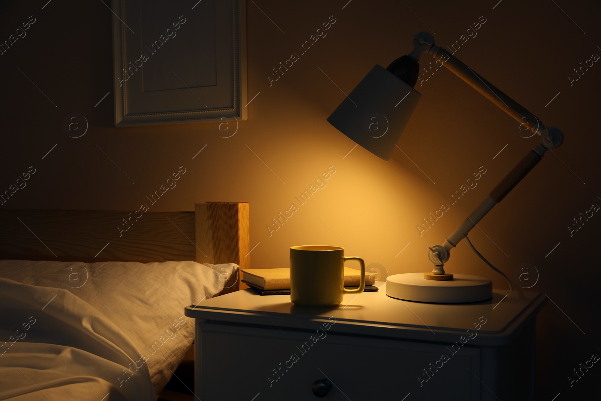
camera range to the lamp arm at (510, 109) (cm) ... 93.3
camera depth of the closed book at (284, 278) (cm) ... 104.2
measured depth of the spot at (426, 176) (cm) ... 118.3
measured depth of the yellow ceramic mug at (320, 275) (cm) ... 91.9
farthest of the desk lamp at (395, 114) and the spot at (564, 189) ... spot at (564, 189)
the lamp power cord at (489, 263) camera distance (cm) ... 101.4
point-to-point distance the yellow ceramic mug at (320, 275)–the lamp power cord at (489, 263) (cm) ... 29.9
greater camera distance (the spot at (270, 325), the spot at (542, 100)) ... spot at (542, 100)
